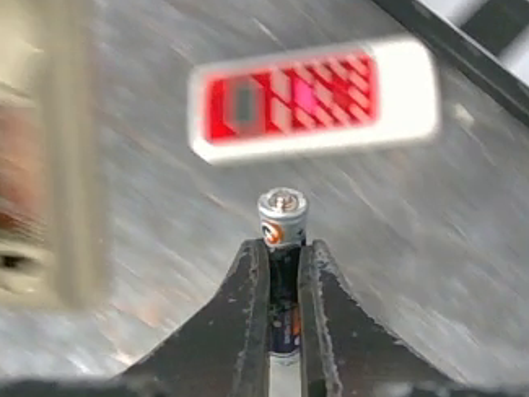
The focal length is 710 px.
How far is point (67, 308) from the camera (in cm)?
21.8
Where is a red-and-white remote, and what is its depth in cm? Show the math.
Pixel: (324, 100)
Edge pixels: (189, 116), (436, 86)
Span in pixels = sqrt((436 - 189)^2 + (116 - 86)^2) = 249 px
Physical span: about 13.5 cm
Depth = focal length * physical span / span in pixels = 710 * 13.5 / 249 = 38.5 cm
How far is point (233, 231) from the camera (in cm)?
38.3
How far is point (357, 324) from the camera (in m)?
0.096
